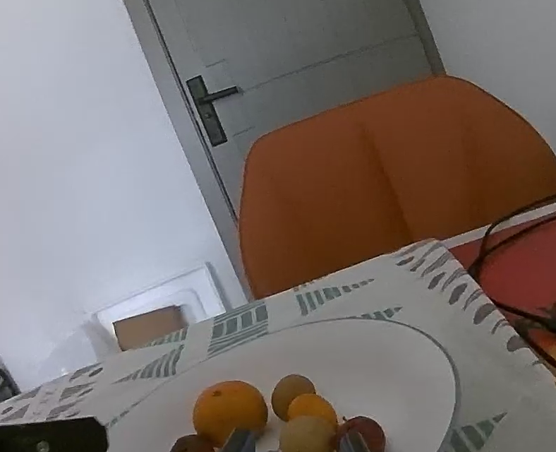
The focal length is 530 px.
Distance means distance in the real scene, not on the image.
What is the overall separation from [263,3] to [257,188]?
111.3 centimetres

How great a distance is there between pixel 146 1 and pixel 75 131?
50.3 centimetres

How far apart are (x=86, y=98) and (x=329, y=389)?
1.656 metres

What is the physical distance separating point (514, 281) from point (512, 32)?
0.996 metres

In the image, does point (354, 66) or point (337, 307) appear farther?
point (354, 66)

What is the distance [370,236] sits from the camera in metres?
0.771

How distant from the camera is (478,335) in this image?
29.0cm

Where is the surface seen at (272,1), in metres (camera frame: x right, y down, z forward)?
(-0.022, -0.753, 1.645)

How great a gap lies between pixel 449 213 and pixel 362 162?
152 mm

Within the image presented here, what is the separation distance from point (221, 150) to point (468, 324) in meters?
1.486

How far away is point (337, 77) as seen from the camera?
1690 mm

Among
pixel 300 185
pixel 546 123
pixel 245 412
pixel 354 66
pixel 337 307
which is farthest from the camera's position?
pixel 354 66

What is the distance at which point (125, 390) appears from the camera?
44.7 centimetres

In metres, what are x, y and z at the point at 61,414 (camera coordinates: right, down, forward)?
(-0.209, 0.172, 0.447)

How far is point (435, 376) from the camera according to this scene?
23.4 centimetres

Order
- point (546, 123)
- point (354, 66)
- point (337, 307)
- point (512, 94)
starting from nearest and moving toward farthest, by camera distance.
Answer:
point (337, 307)
point (546, 123)
point (512, 94)
point (354, 66)

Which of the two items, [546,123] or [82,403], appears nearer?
[82,403]

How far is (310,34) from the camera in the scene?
1.667 meters

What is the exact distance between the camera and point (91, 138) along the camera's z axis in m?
1.724

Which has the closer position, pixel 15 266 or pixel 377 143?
pixel 377 143

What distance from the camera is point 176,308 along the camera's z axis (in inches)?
70.41

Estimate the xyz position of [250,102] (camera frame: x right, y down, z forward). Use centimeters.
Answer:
(-8.9, -40.7, 170.4)

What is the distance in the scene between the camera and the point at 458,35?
1.456 m
